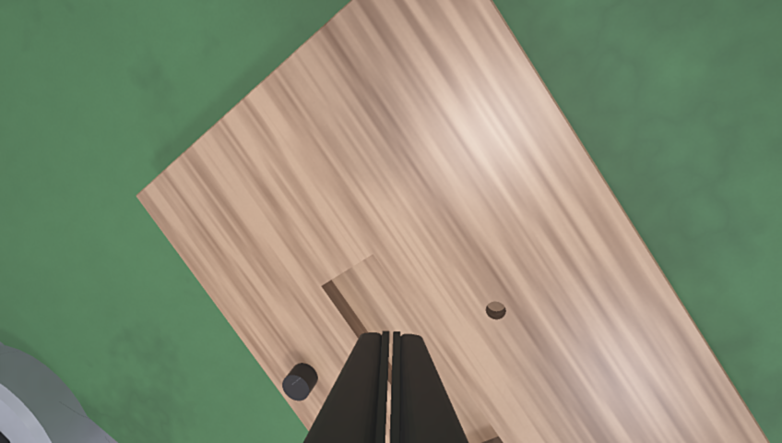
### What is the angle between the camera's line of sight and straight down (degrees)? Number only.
21

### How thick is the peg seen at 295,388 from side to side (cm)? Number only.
1.0

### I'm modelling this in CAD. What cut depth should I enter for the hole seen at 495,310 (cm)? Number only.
0.5

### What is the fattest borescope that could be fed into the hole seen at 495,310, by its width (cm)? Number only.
0.6

